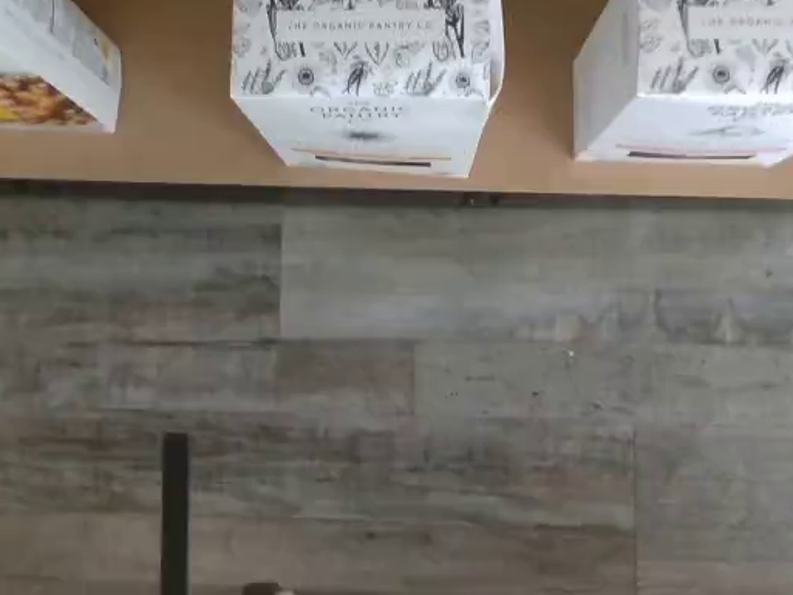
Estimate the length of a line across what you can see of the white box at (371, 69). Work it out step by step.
Physical size ≈ 12.2 cm
Opposite edges: (232, 63), (501, 75)
Apparent size = √((501 − 232)² + (75 − 63)²) = 269 px
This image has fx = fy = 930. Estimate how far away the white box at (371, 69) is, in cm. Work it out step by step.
Distance = focal length × physical size / apparent size = 930 × 12.2 / 269 = 42.2 cm
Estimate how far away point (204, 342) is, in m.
0.673
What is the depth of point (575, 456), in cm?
64.2
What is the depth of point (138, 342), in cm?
67.7
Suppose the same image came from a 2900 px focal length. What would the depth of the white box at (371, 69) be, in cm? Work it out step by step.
Distance = focal length × physical size / apparent size = 2900 × 12.2 / 269 = 131.5 cm
